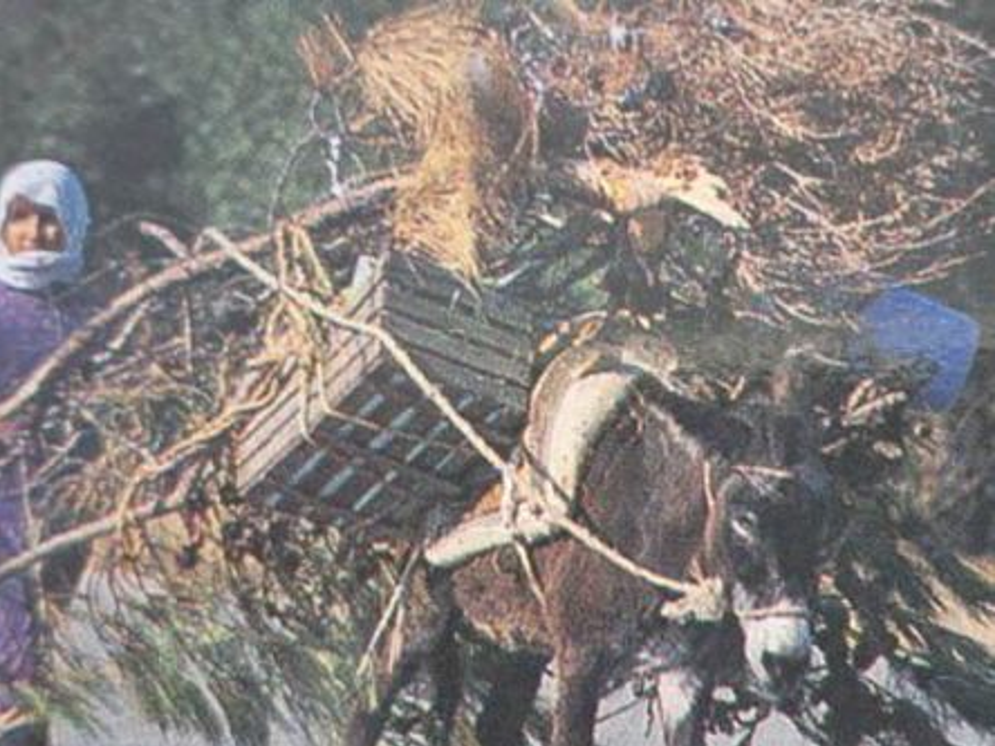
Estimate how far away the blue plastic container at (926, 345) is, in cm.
939.1
